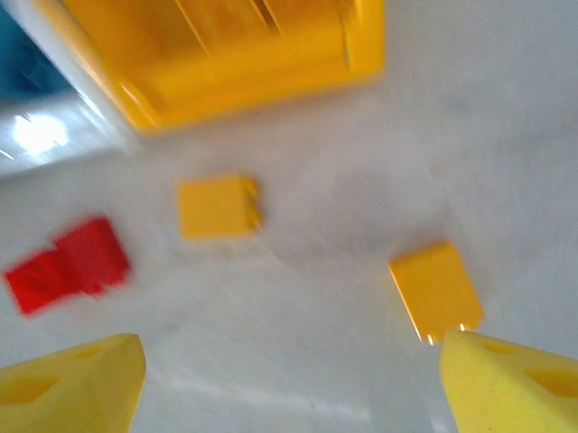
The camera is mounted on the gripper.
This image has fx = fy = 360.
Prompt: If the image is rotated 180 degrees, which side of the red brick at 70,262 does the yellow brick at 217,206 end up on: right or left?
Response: left

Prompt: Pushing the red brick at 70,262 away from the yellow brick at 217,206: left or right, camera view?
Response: left

